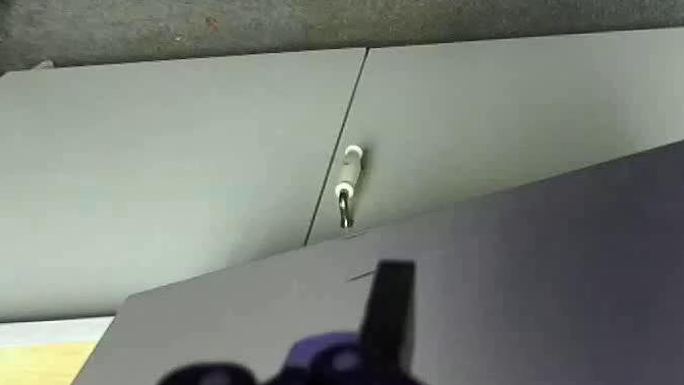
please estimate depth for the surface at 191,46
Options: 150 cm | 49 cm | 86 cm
150 cm
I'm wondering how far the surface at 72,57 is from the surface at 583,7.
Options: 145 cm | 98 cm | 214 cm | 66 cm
98 cm
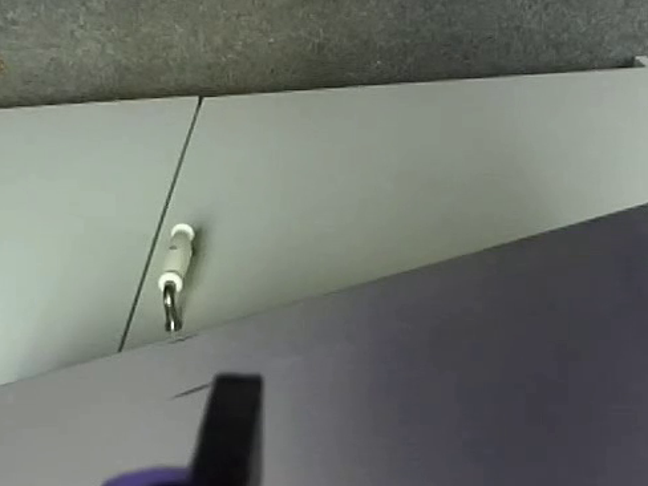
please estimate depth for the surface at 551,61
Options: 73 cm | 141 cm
141 cm
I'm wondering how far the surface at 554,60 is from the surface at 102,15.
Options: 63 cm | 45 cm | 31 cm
63 cm
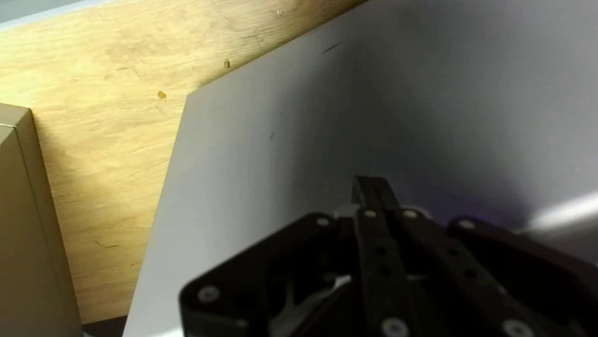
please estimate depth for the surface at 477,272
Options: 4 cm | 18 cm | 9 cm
9 cm
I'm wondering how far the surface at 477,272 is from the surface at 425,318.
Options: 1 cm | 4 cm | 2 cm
2 cm
